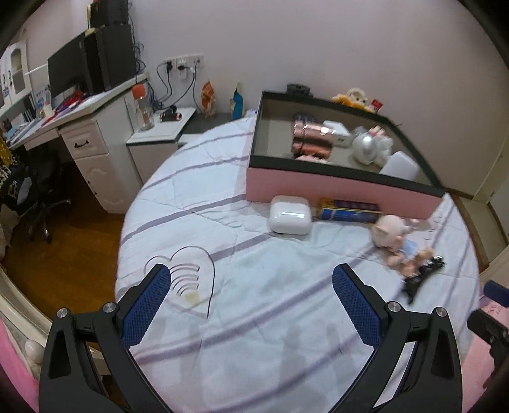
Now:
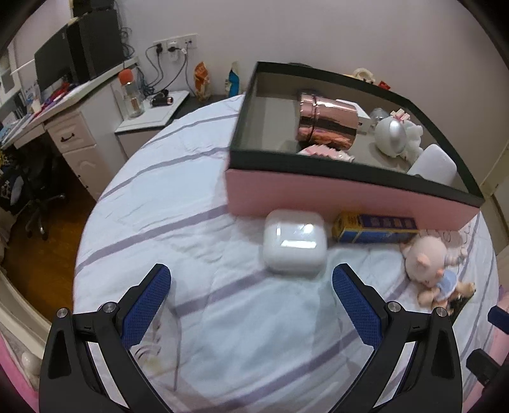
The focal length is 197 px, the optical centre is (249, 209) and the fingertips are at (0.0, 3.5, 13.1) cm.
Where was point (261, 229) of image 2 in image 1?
[268, 208]
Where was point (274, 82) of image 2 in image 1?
[275, 107]
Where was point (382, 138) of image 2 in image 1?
[357, 150]
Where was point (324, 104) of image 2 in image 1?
[311, 127]
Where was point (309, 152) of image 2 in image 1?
[300, 160]
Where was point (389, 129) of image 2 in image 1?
[361, 143]
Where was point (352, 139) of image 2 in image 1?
[331, 152]
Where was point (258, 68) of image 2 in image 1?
[264, 97]
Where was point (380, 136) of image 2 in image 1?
[356, 148]
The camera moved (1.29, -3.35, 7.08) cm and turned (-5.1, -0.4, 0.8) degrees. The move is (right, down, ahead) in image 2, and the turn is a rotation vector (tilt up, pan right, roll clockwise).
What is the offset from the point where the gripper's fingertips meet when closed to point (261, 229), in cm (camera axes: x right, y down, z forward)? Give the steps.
Same point in image 1: (268, 208)
Lens distortion: small
Corrected for the turn = (268, 208) rotated by (5.1, 0.4, -0.8) degrees = (269, 190)
Shift in y = 190 - 229 = -39 px
Pixels from centre = 190 - 209 = -19 px
Depth = (focal length · move down - pixels from centre · move ahead) / shift = (197 · (-3.35) - (-19) · 7.08) / (-39) = (-659.95 - (-134.52)) / (-39) = -525.43 / (-39) = 13.5 cm
Right of the camera = (x - centre x) · depth / focal length = (261 - 249) · 13.5 / 197 = 0.8 cm
Down from the camera = (y - centre y) · depth / focal length = (229 - 209) · 13.5 / 197 = 1.4 cm
From the fingertips = (right, down, depth) - fingertips = (0.8, 1.4, 13.5) - (0.0, 3.5, 13.1) = (0.8, -2.1, 0.4) cm
Between the fingers? no
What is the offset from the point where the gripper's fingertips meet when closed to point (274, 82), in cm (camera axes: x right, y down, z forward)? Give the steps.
Same point in image 1: (275, 107)
Lens distortion: too large to triangulate
Depth by eye ≈ 25.2 cm
Right of the camera ≈ 3.8 cm
Down from the camera ≈ -19.3 cm
From the fingertips = (right, down, depth) - fingertips = (3.8, -19.3, 25.2) - (0.0, 3.5, 13.1) = (3.8, -22.8, 12.1) cm
Between the fingers? no
